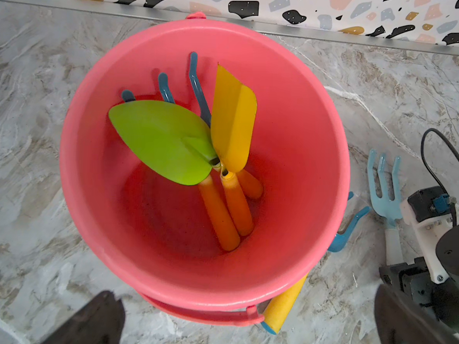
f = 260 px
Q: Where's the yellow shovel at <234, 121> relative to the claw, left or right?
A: left
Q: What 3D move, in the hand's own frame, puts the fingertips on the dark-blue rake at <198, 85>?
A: 0.050 m left, 0.029 m up and 0.195 m forward
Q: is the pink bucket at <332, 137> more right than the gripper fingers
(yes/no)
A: yes
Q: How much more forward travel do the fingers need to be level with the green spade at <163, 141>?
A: 0.143 m
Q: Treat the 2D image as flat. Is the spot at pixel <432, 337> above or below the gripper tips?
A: below
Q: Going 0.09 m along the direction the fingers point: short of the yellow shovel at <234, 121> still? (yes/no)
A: yes
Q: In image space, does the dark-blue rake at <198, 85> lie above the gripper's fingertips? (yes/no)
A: yes
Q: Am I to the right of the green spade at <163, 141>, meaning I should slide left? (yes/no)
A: yes
